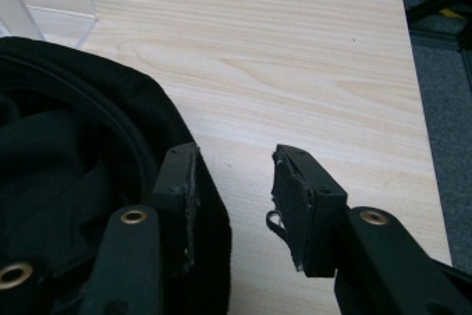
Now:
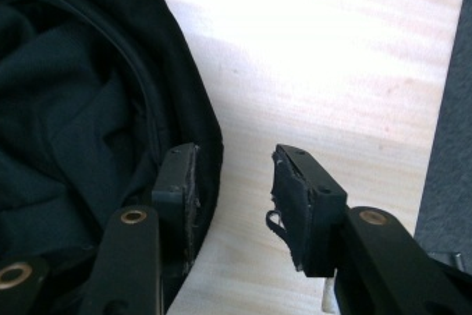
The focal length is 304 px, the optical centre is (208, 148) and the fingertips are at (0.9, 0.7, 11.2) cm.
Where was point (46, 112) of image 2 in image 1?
[11, 202]
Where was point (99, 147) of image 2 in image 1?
[73, 238]
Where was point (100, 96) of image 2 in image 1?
[82, 183]
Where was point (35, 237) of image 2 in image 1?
out of view
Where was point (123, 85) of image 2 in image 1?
[109, 174]
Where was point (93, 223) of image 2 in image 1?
out of view
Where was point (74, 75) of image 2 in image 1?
[54, 162]
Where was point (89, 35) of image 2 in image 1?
[80, 120]
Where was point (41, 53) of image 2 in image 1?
[23, 132]
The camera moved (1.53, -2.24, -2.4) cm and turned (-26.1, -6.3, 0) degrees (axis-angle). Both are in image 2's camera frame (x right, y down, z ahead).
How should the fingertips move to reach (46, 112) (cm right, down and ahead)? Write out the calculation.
Match in image 1: (11, 202)
Lens distortion: small
Corrected for the turn = (11, 202) rotated by (26.1, 6.3, 0) degrees = (52, 62)
Disparity in y = 62 - 112 = -50 px
Pixels from centre = 62 - 148 = -86 px
Depth = (focal length * move down - pixels from centre * move ahead) / disparity = (304 * (-2.24) - (-86) * (-2.4)) / (-50) = (-680.96 - 206.4) / (-50) = -887.36 / (-50) = 17.7 cm
Right of the camera = (x - centre x) * depth / focal length = (46 - 208) * 17.7 / 304 = -9.4 cm
Down from the camera = (y - centre y) * depth / focal length = (112 - 148) * 17.7 / 304 = -2.1 cm
Offset = (right, down, depth) - fingertips = (-9.4, -2.1, 17.7) - (0.9, 0.7, 11.2) = (-10.3, -2.8, 6.5) cm
Between the fingers? no
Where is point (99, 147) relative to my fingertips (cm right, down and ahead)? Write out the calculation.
Match in image 1: (73, 238)
Lens distortion: small
Corrected for the turn = (73, 238) rotated by (26.1, 6.3, 0) degrees = (115, 96)
Disparity in y = 96 - 147 = -51 px
Pixels from centre = 96 - 148 = -52 px
Depth = (focal length * move down - pixels from centre * move ahead) / disparity = (304 * (-2.24) - (-52) * (-2.4)) / (-51) = (-680.96 - 124.8) / (-51) = -805.76 / (-51) = 15.8 cm
Right of the camera = (x - centre x) * depth / focal length = (99 - 208) * 15.8 / 304 = -5.7 cm
Down from the camera = (y - centre y) * depth / focal length = (147 - 148) * 15.8 / 304 = -0.1 cm
Offset = (right, down, depth) - fingertips = (-5.7, -0.1, 15.8) - (0.9, 0.7, 11.2) = (-6.6, -0.8, 4.6) cm
Between the fingers? no
